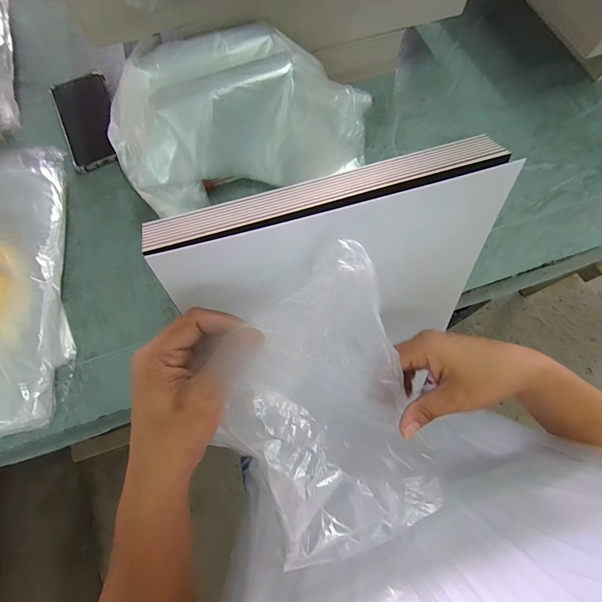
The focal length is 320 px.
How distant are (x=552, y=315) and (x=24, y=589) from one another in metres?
2.079

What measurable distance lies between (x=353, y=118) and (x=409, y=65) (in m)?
0.190

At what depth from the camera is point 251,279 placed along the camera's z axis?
224 millimetres

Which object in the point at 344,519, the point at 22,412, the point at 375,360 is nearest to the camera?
the point at 344,519

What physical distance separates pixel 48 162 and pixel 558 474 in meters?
0.650

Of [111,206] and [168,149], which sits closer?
[168,149]

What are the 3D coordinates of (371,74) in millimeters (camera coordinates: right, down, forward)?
(102, -331, 473)

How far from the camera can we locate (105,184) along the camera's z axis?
1.455 feet

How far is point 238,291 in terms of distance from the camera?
0.220 metres

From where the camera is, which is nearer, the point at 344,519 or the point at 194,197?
the point at 344,519

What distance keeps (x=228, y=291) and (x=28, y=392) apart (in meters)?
0.272

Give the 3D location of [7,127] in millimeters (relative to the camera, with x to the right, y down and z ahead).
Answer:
(-429, -254, 472)

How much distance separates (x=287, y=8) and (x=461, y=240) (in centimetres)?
36.2

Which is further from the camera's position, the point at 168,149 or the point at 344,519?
the point at 168,149

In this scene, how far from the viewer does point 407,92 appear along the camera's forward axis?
0.481 m

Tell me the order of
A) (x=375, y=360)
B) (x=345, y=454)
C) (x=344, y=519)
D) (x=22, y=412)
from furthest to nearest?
1. (x=22, y=412)
2. (x=375, y=360)
3. (x=345, y=454)
4. (x=344, y=519)

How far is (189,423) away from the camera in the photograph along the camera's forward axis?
7.42 inches

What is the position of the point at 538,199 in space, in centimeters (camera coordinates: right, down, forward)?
(30.2, -12.9, 41.1)

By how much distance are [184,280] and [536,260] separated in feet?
1.341

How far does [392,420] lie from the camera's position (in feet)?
0.855

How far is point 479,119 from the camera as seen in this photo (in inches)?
18.01

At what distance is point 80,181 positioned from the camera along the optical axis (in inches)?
17.50

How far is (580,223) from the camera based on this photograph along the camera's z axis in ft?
1.322
